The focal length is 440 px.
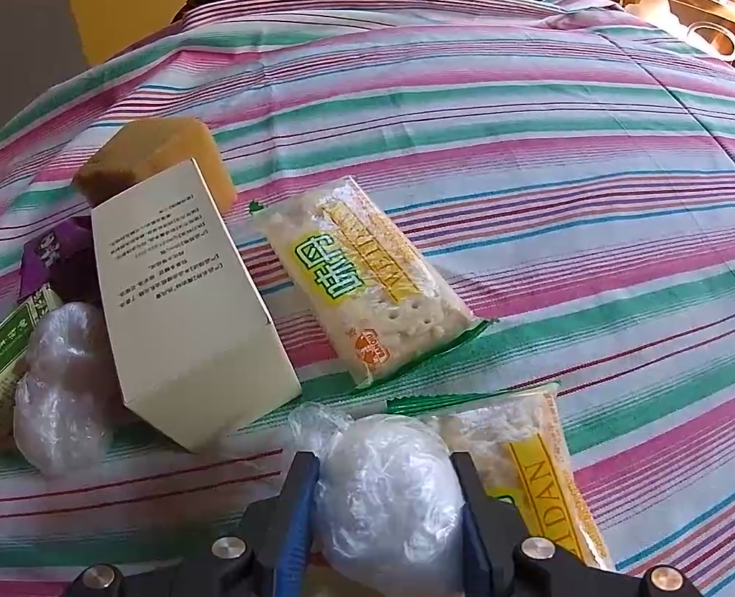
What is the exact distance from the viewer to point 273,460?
0.481 feet

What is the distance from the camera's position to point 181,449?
0.15 metres

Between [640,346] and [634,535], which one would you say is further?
[640,346]

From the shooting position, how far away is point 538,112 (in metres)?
0.26

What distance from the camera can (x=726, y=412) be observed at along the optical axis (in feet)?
0.46

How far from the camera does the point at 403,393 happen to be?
0.16 m

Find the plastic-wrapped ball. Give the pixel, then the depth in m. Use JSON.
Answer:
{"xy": [391, 510], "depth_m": 0.093}

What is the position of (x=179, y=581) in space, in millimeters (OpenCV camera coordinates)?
(-35, 51, 63)

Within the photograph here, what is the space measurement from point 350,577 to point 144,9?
0.93 metres

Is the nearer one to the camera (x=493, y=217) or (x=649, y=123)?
(x=493, y=217)

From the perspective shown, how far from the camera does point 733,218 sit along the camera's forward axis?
20.6 centimetres

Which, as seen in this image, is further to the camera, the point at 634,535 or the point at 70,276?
the point at 70,276

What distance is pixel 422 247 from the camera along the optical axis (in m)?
0.20

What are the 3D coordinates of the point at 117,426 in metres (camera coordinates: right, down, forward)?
(-0.103, 0.049, 0.154)

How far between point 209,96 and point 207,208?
0.19 m

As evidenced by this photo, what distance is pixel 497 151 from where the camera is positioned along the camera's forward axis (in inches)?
9.19

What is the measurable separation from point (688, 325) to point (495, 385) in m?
0.10

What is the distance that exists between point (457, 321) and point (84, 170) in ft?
0.65
